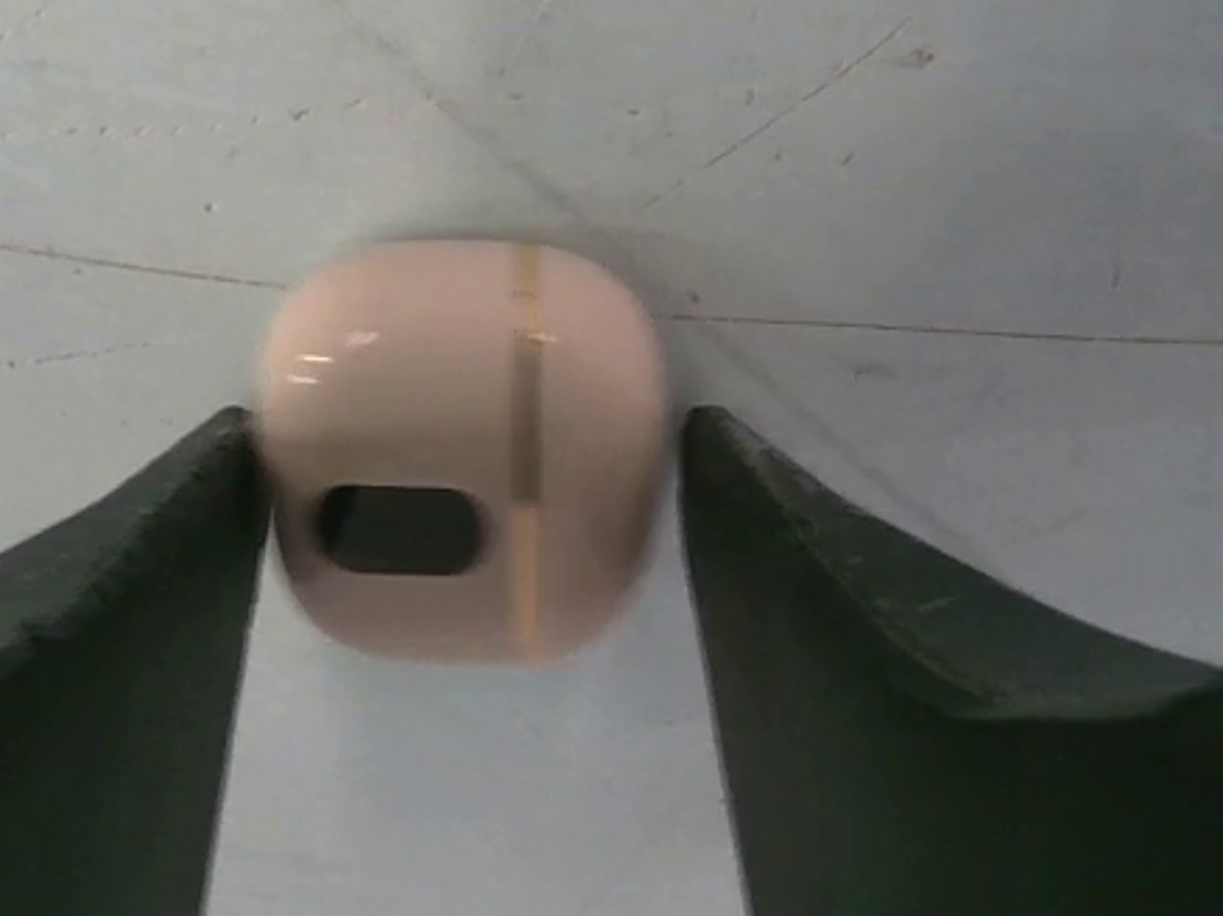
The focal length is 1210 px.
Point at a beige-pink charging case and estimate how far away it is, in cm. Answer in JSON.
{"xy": [464, 367], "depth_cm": 12.4}
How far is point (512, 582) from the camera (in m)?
0.132
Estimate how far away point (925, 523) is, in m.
0.157
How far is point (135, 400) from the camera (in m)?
0.150
